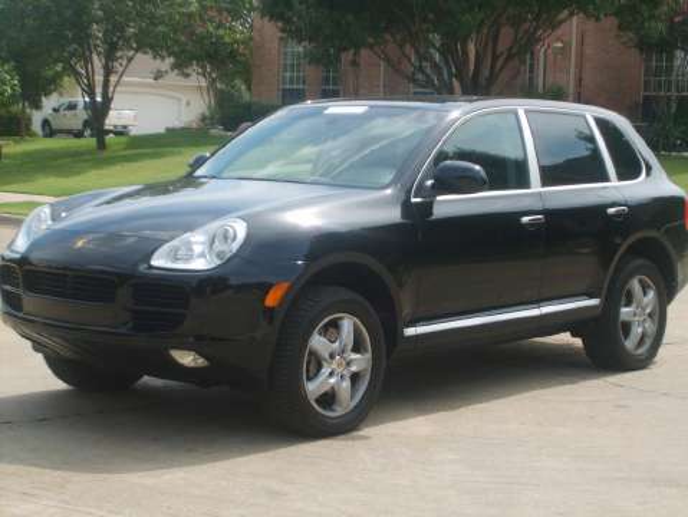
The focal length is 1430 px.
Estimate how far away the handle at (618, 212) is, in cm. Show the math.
Opposite edges: (605, 212), (628, 211)
Physical span ≈ 13.8 cm
Span in pixels = √((628 - 605)² + (212 - 211)²) = 23 px
Distance = focal length · physical span / span in pixels = 1430 · 13.8 / 23 = 858.0 cm
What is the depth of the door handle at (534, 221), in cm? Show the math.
Opposite edges: (519, 222), (545, 219)
Physical span ≈ 14.6 cm
Span in pixels = √((545 - 519)² + (222 - 219)²) = 26 px
Distance = focal length · physical span / span in pixels = 1430 · 14.6 / 26 = 803.0 cm
